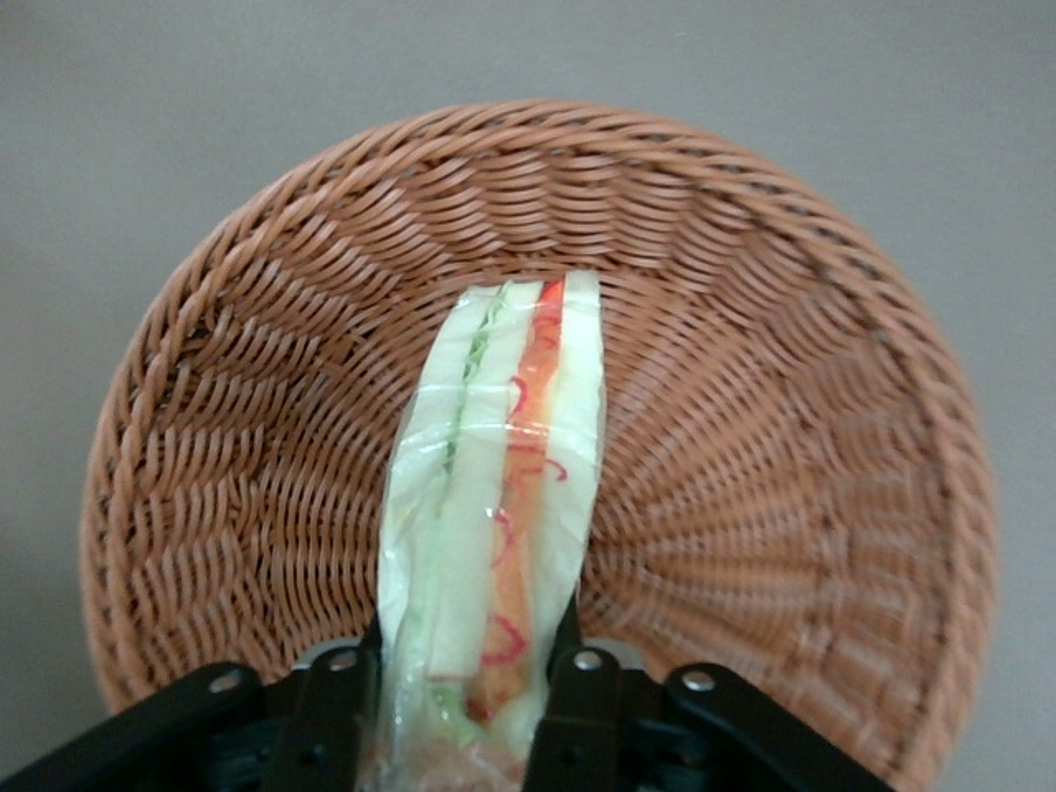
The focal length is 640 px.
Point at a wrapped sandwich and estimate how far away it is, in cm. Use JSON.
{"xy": [504, 462], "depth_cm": 14.8}
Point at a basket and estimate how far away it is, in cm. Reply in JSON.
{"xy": [777, 413], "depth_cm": 24.2}
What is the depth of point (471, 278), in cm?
24.1
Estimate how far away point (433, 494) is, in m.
0.146
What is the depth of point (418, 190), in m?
0.208
